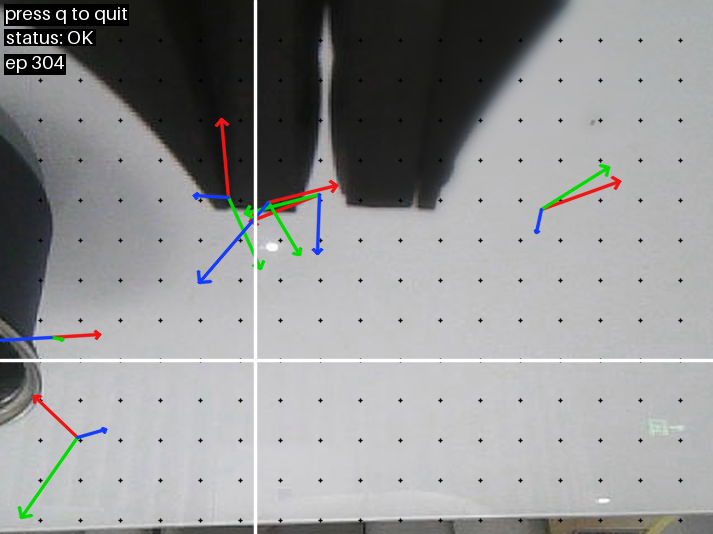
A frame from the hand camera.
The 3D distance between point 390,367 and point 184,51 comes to 47.0 centimeters.
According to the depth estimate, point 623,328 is 50.4 centimeters from the camera.
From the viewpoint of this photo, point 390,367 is 54.2 centimeters away.
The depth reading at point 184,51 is 8.2 centimeters.
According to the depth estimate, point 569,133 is 36.5 centimeters from the camera.
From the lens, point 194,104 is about 9.0 centimeters away.
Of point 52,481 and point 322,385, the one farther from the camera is point 52,481.
